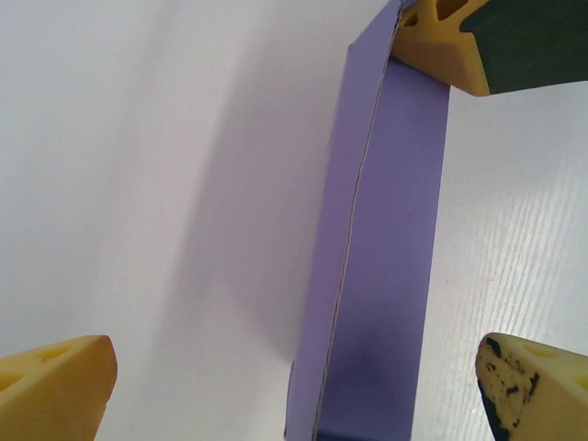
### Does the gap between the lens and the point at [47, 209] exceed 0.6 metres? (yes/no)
No.

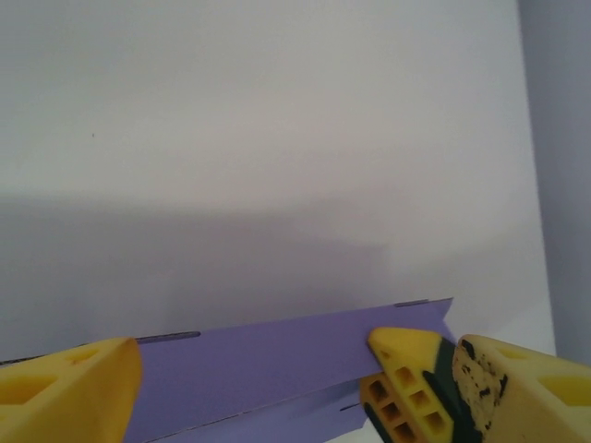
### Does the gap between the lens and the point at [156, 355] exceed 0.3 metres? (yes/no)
No.

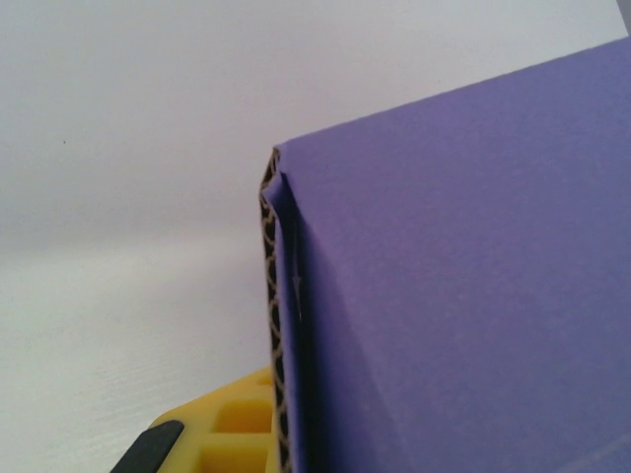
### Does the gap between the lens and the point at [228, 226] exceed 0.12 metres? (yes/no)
Yes.

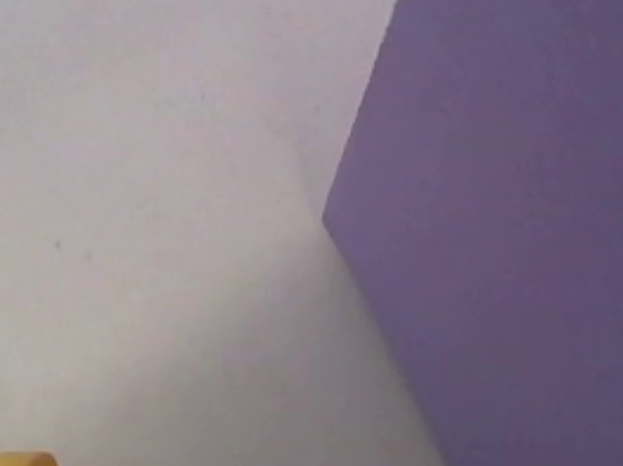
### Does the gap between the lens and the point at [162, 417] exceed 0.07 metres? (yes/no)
Yes.

